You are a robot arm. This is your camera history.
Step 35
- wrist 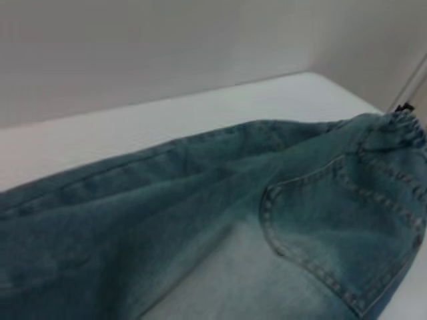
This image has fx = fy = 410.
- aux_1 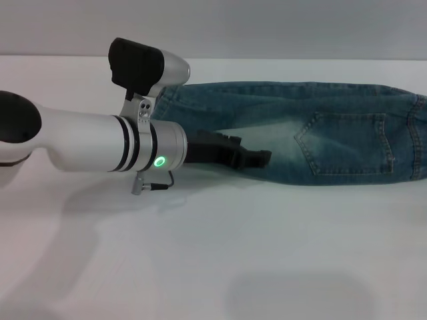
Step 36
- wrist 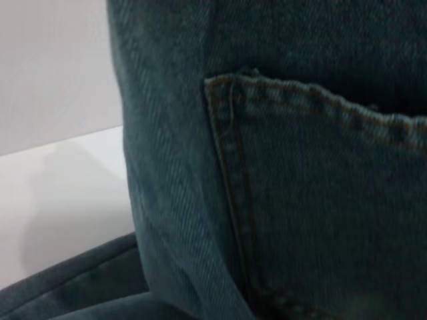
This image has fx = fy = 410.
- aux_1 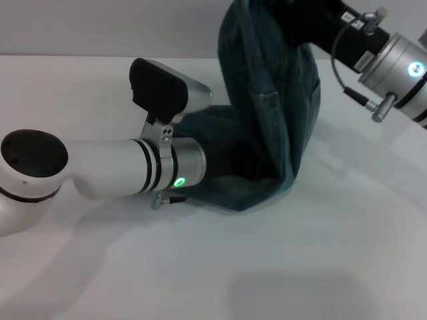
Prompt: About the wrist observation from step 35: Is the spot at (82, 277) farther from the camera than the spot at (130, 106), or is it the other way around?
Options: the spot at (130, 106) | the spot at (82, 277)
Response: the spot at (130, 106)

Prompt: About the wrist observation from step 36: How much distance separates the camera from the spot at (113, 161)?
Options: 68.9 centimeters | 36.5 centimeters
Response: 36.5 centimeters

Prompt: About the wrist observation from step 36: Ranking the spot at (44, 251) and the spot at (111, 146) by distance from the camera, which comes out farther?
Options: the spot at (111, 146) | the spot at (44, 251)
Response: the spot at (111, 146)

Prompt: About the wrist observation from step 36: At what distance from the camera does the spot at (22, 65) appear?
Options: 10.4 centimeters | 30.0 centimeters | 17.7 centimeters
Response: 30.0 centimeters

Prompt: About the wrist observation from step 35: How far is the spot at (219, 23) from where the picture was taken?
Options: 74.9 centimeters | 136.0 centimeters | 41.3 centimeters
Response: 41.3 centimeters

